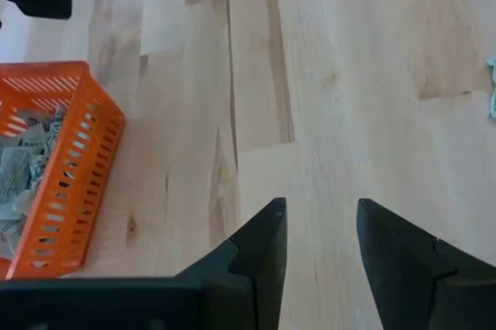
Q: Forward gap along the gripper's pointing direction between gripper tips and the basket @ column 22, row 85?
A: Looks like 151 millimetres.
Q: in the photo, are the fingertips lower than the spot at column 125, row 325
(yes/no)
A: No.
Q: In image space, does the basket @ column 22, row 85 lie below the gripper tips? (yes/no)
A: No.
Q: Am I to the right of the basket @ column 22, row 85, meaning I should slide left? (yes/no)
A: Yes.
